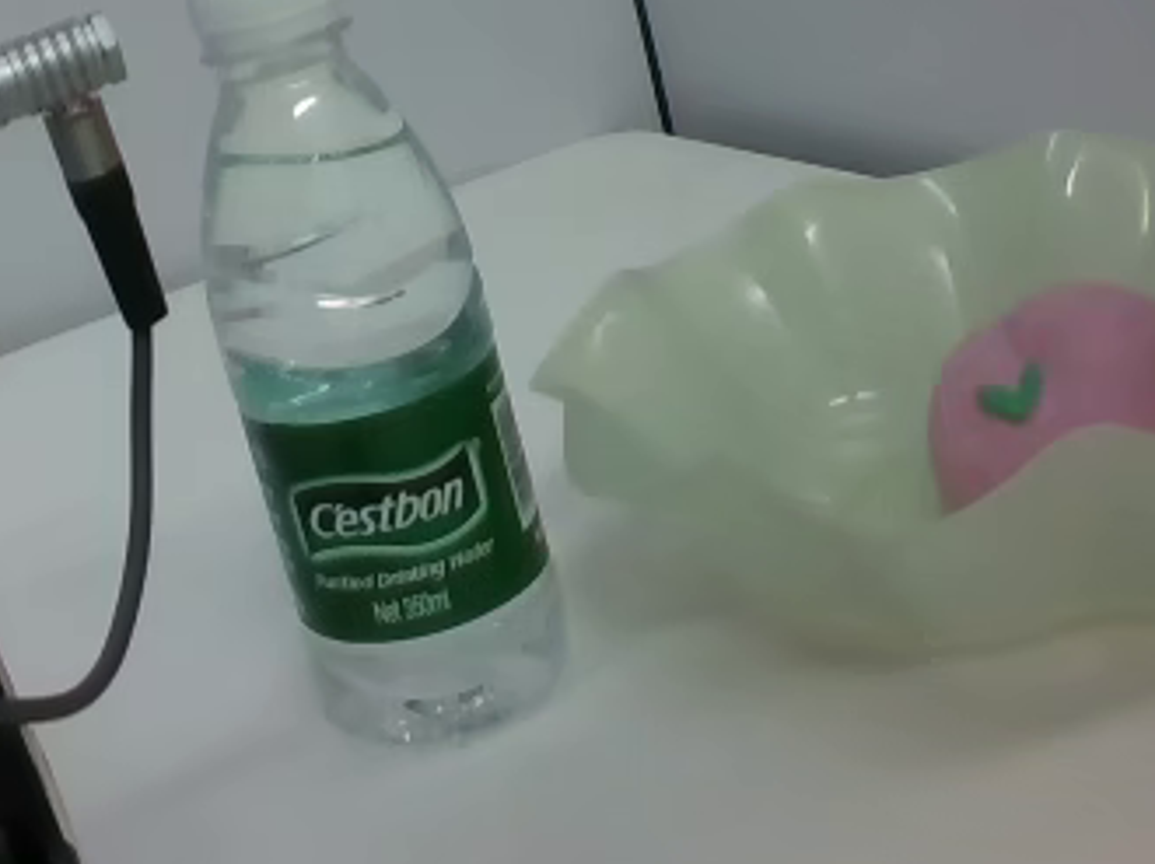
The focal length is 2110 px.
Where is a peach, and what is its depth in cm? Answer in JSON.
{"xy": [1072, 390], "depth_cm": 46.8}
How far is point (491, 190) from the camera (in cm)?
90.7
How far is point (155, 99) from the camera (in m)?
0.87
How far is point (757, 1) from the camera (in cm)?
85.9
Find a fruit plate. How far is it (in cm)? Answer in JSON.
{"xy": [771, 428], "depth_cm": 55.4}
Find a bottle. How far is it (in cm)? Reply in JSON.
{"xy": [372, 390], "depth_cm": 44.7}
